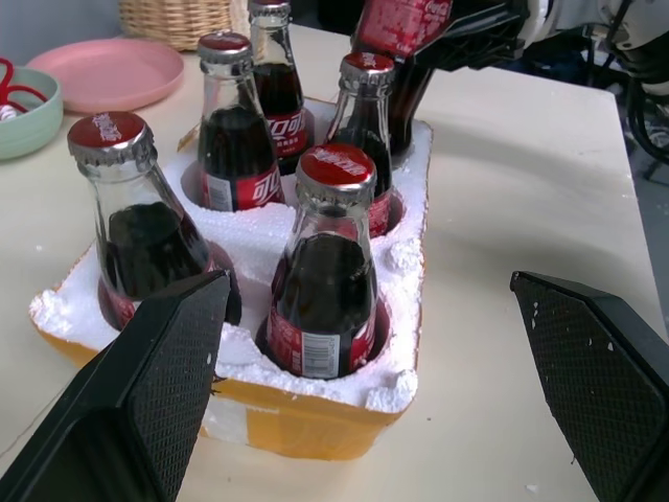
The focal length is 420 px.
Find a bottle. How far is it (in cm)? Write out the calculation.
Location: (235, 152)
Edge pixels: (212, 33), (244, 209)
Apparent size = √((244 - 212)² + (209 - 33)²) = 179 px
True size ≈ 9.6 cm
Distance from the camera = focal length × true size / apparent size = 420 × 9.6 / 179 = 22.5 cm
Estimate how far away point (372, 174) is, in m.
0.147
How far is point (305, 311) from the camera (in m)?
0.169
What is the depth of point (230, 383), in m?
0.174
